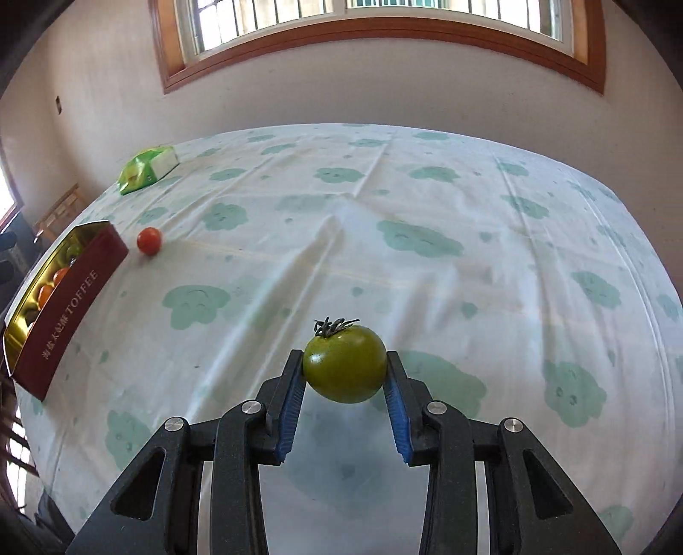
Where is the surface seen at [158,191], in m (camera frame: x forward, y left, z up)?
(0.365, 0.332, 0.176)

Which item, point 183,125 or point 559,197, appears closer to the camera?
point 559,197

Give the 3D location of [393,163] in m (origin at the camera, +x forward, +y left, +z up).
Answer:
(0.316, -0.068, 0.168)

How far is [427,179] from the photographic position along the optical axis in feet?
0.920

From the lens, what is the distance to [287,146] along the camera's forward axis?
40.0 centimetres

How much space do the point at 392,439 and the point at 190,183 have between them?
444 mm

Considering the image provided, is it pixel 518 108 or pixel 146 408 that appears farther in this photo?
pixel 518 108

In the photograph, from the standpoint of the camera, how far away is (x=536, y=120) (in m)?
0.442

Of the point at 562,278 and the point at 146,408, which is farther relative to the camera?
the point at 562,278

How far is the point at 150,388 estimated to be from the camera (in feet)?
0.450

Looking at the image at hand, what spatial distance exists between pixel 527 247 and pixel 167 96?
1.312 metres

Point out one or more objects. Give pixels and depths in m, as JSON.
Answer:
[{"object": "green tomato", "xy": [345, 363], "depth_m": 0.099}, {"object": "table", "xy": [427, 192], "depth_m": 0.260}]

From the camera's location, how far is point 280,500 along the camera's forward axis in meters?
0.096

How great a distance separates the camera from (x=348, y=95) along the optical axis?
593 millimetres

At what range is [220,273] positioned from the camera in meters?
0.204

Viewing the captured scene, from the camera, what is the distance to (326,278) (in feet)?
0.620

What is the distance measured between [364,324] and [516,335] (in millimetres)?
102

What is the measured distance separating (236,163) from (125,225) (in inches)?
8.47
